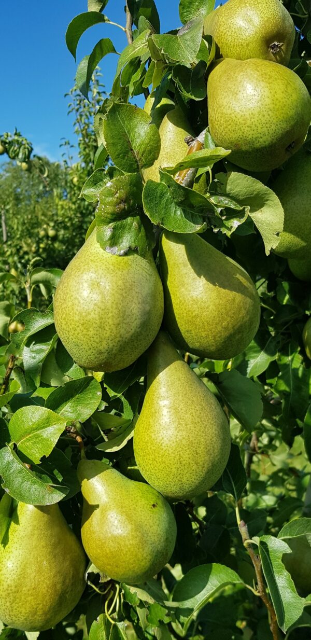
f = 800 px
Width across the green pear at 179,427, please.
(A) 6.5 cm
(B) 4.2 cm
(A)
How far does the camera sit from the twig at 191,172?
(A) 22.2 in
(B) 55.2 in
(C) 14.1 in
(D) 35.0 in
(A)
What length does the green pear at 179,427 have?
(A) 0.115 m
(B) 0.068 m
(A)
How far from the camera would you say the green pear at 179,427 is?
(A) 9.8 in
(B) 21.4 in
(B)
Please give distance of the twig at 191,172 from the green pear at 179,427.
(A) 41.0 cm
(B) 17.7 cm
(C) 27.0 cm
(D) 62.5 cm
(B)
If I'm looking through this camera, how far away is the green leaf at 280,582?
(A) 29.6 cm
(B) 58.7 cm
(B)
